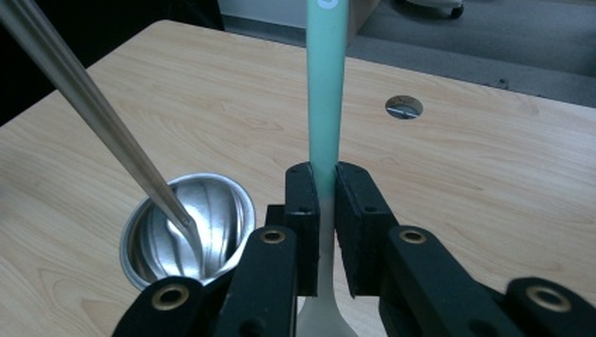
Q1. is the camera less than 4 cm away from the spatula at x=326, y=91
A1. no

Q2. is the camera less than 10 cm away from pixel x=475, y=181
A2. no

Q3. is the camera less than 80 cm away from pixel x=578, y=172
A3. yes

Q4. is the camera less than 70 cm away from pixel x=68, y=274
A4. yes

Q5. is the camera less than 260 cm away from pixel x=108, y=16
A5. yes

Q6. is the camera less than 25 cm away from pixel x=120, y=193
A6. no

